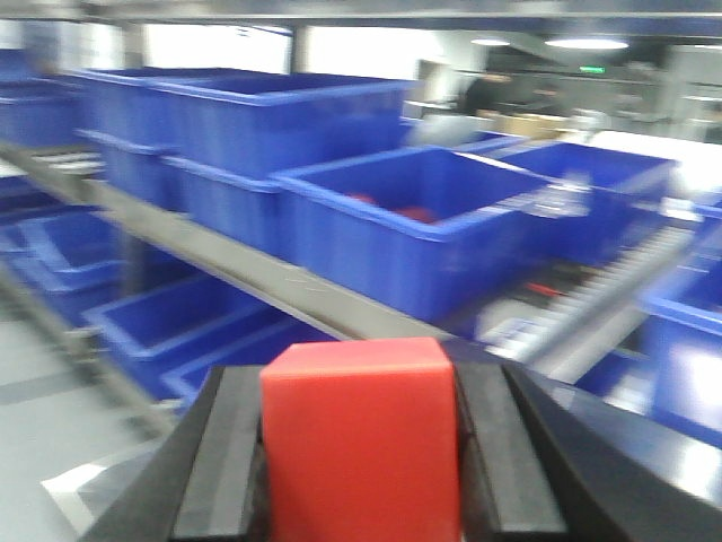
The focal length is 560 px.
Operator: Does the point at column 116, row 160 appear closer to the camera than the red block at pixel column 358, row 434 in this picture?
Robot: no
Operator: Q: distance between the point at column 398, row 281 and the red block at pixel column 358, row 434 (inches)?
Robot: 29.8
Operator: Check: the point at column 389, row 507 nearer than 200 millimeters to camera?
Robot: yes
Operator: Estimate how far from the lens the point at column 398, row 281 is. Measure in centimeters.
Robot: 85.1
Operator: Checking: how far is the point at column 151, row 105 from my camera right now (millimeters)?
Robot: 1212
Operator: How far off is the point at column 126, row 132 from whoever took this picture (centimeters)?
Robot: 134.6
